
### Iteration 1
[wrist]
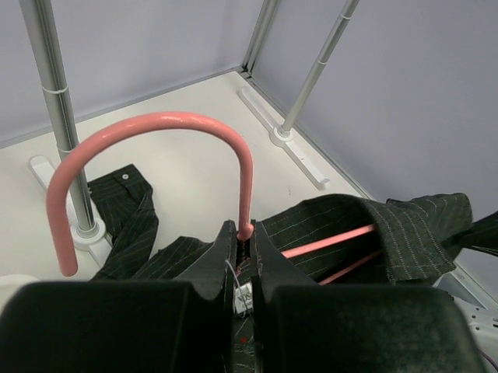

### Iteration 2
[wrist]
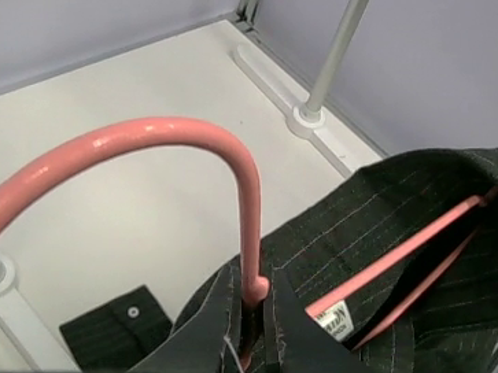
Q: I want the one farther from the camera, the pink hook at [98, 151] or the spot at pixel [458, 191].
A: The spot at pixel [458, 191]
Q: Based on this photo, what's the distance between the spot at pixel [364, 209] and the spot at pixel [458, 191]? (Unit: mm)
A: About 44 millimeters
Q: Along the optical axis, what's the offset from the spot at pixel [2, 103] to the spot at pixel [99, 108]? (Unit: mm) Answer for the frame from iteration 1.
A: About 166 millimeters
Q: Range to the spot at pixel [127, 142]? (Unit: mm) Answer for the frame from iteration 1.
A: About 680 millimeters
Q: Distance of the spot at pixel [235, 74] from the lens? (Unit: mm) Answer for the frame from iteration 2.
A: About 914 millimeters
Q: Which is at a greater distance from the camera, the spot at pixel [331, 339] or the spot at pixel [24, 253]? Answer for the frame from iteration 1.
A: The spot at pixel [24, 253]
